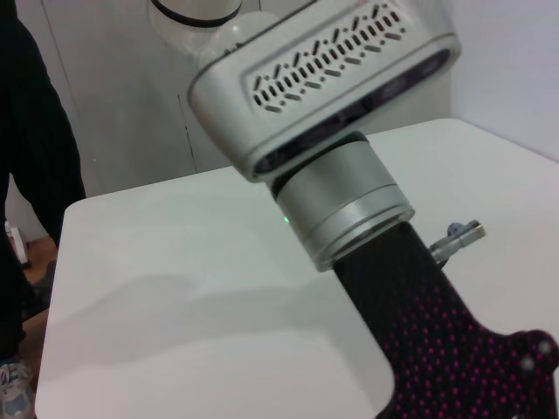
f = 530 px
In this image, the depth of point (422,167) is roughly 26.5 in.
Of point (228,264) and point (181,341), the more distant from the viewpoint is point (228,264).
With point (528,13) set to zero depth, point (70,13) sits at 32.1 in.
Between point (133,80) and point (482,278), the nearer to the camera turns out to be point (482,278).
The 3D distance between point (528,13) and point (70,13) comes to 48.3 in.
